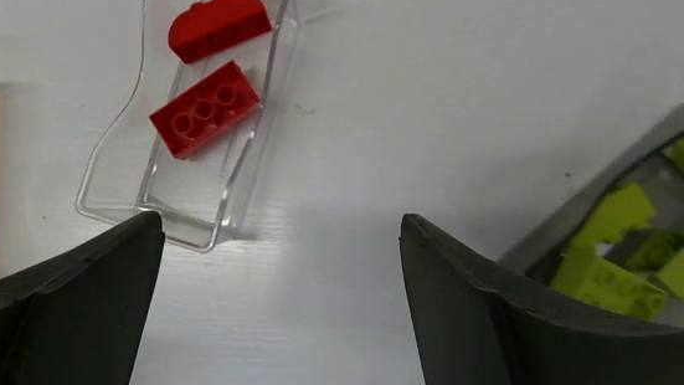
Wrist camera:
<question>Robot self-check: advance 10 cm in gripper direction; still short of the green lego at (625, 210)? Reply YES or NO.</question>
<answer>NO</answer>
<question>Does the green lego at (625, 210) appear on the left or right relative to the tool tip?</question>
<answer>right</answer>
